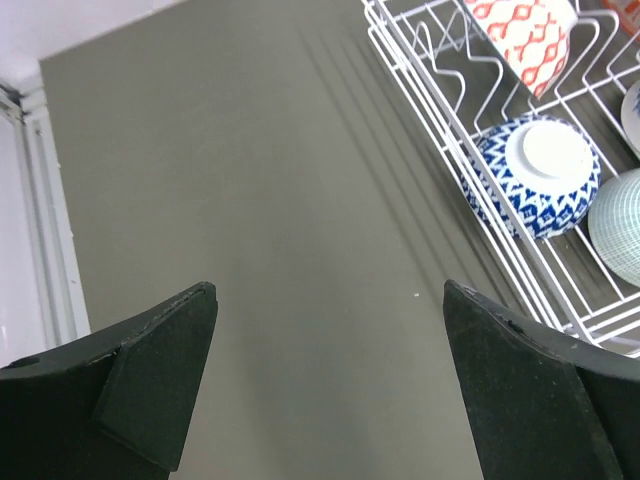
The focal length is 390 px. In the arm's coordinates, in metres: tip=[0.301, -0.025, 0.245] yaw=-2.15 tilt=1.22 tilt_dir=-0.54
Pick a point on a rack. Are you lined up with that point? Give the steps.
Rack: at (432, 47)
Spot straight below the gripper: (362, 344)
Gap right in the picture ≈ 0.092 m
Gap up in the picture ≈ 0.327 m
Picture right, in the arm's axes = (cos(yaw), sin(yaw)) = (cos(-2.15), sin(-2.15)) = (-0.547, -0.837)
Picture up, in the arm's axes = (-sin(yaw), cos(yaw)) = (0.837, -0.547)
Move = gap right × picture right + gap up × picture up = 0.092 × (-0.547, -0.837) + 0.327 × (0.837, -0.547) = (0.223, -0.256) m
Goal = tip + move = (0.301, -0.025) + (0.223, -0.256) = (0.524, -0.281) m
Distance to move = √(0.223² + (-0.256)²) = 0.340 m
Lined up (within 0.02 m)? 0.340 ≥ 0.02, so no
